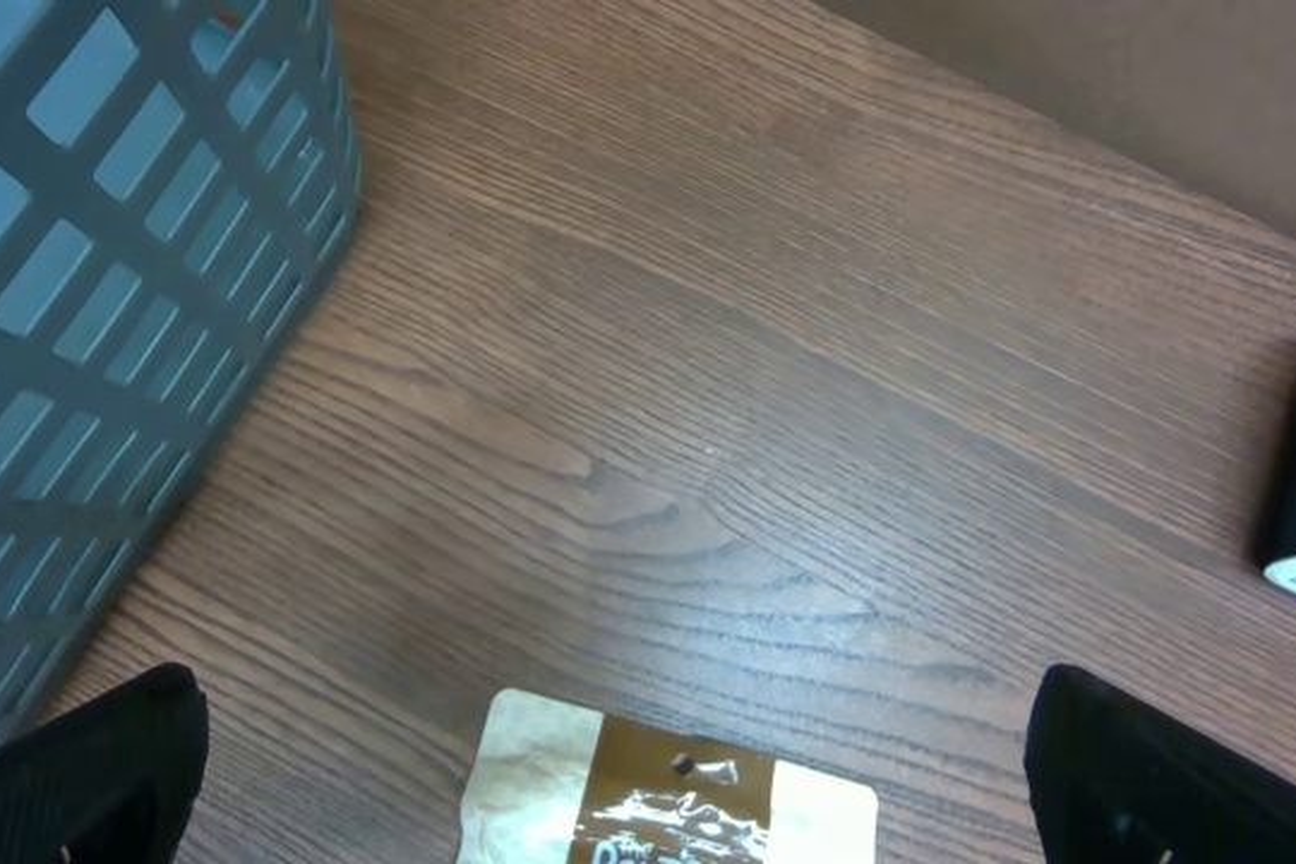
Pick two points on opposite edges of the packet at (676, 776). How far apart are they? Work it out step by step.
Physical size ≈ 14.0 cm
Edges: (471, 776), (831, 776)
Apparent size = 831 − 471 = 360 px
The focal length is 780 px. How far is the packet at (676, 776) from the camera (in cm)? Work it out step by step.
Depth = focal length × physical size / apparent size = 780 × 14.0 / 360 = 30.3 cm
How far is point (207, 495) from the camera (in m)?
0.32
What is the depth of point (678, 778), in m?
0.29
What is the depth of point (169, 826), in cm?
9.0
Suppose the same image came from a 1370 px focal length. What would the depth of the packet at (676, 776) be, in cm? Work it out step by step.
Depth = focal length × physical size / apparent size = 1370 × 14.0 / 360 = 53.3 cm
